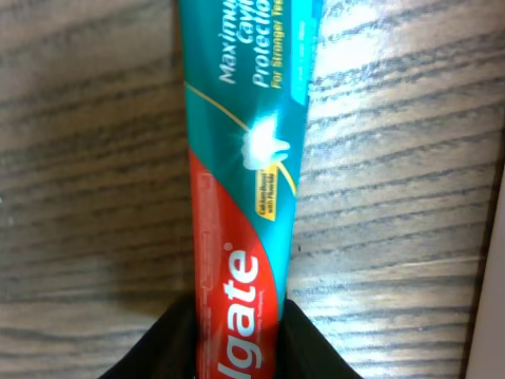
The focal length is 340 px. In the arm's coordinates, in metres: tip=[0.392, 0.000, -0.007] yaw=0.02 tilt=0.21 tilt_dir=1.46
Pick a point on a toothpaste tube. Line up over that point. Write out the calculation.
Toothpaste tube: pixel (249, 37)
Where the gripper would land: (231, 312)
Offset right in the picture ~ 0.002 m
Offset up in the picture ~ 0.068 m
Picture right, in the arm's axes = (cos(yaw), sin(yaw)) = (cos(0.02), sin(0.02)) = (1.000, 0.020)
Picture up, in the arm's axes = (-sin(yaw), cos(yaw)) = (-0.020, 1.000)
Move = offset right * picture right + offset up * picture up = 0.002 * (1.000, 0.020) + 0.068 * (-0.020, 1.000) = (0.001, 0.068) m
New position = tip + move = (0.392, 0.000) + (0.001, 0.068) = (0.393, 0.068) m
Length of the move = sqrt(0.001**2 + 0.068**2) = 0.068 m
Lined up already (within 0.02 m)? 0.068 >= 0.02, so no
